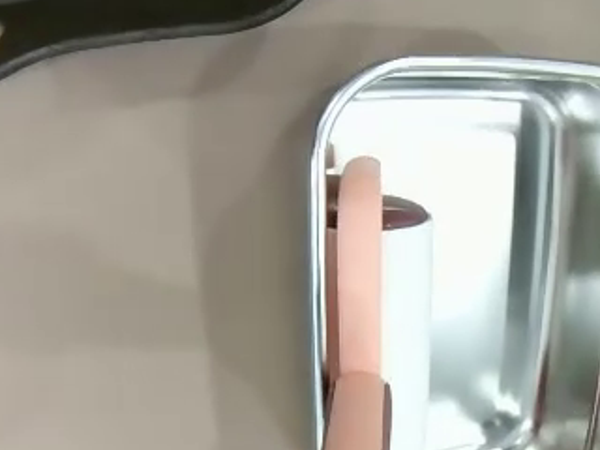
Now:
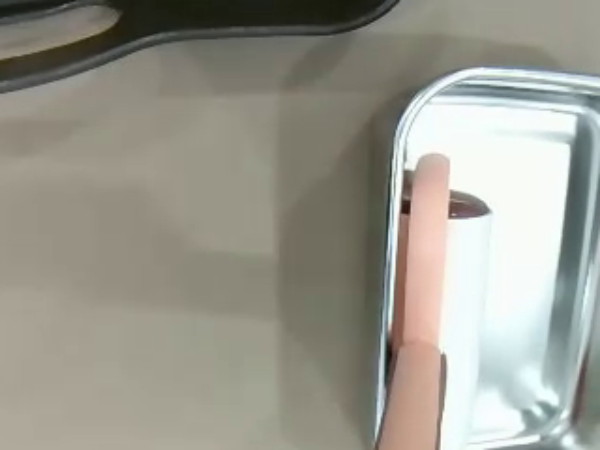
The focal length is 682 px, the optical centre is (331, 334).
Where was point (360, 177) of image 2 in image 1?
[284, 187]
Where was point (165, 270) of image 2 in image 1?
[78, 306]
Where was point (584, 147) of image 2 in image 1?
[530, 136]
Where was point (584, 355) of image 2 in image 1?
[543, 361]
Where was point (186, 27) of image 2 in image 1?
[73, 36]
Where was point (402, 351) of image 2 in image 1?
[339, 384]
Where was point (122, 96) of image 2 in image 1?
[16, 118]
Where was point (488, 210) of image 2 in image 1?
[427, 216]
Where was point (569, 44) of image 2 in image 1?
[508, 24]
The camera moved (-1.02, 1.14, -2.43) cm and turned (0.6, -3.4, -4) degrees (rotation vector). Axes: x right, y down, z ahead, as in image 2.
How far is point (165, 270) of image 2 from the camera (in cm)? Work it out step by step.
Match in image 1: (78, 306)
Lens distortion: too large to triangulate
Depth by eye ≈ 26.0 cm
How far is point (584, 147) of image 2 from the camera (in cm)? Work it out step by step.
Match in image 1: (530, 136)
Lens distortion: too large to triangulate
Depth by eye ≈ 27.5 cm
